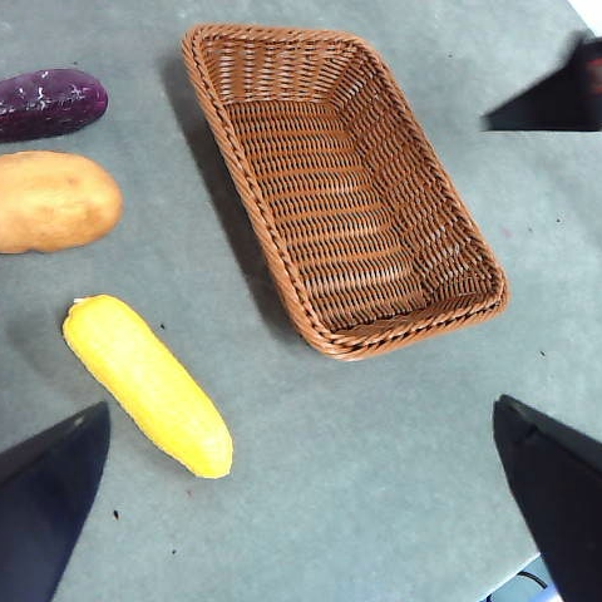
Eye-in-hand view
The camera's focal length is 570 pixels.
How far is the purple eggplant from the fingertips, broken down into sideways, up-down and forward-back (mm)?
204 millimetres to the left, 61 millimetres up, 291 millimetres forward

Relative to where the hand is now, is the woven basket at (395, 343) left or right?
right

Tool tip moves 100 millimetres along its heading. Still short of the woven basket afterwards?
yes

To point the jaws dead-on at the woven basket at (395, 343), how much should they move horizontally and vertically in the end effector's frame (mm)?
61 millimetres to the right, 88 millimetres down

